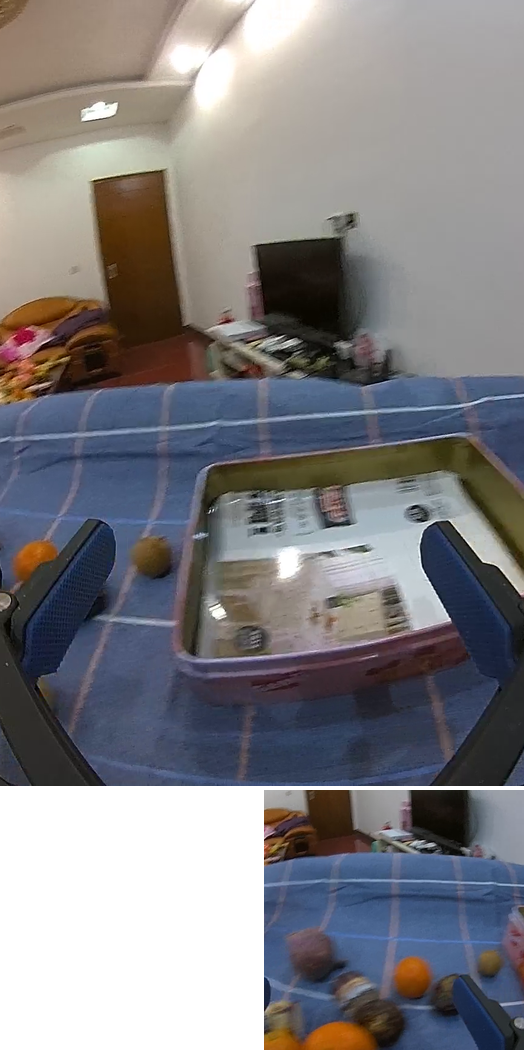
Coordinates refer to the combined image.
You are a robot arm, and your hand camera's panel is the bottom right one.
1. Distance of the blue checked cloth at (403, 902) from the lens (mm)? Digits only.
295
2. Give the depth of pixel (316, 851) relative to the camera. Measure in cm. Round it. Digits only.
326
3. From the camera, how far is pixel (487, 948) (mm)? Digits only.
244
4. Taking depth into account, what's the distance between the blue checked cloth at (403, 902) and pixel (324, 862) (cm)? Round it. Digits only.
14
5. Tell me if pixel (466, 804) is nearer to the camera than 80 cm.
no
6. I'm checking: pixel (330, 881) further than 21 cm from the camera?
yes
